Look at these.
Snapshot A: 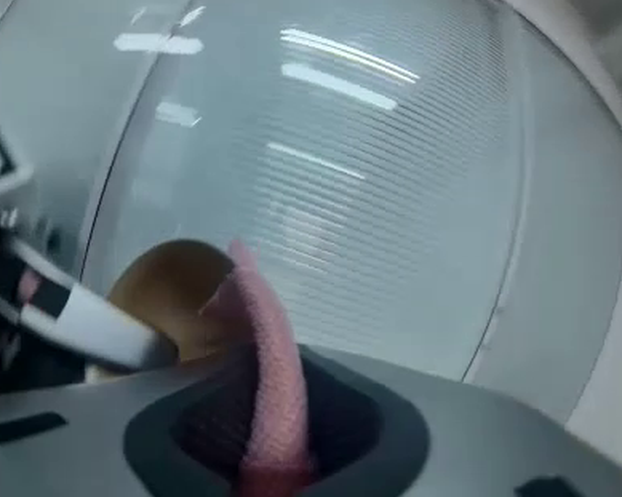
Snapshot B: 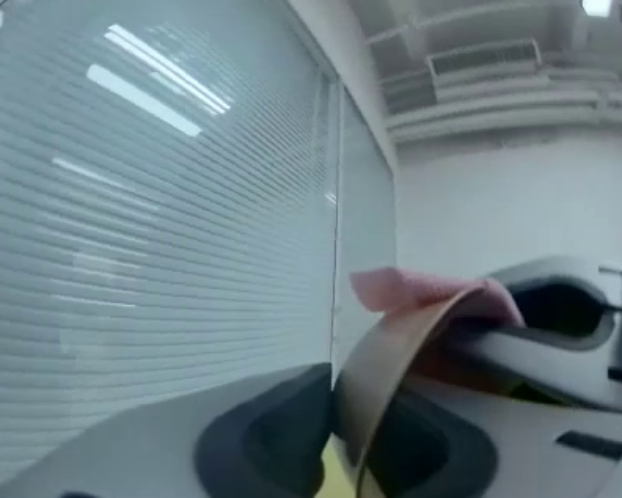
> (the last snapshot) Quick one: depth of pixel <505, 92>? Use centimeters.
It's about 126.9 cm away.
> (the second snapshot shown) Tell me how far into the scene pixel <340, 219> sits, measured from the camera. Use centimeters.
Close to 95.5 cm.
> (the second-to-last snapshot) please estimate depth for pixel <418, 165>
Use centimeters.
Around 54.4 cm.
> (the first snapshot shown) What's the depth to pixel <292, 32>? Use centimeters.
The camera is 47.2 cm from pixel <292, 32>.
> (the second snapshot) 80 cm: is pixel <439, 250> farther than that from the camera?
yes
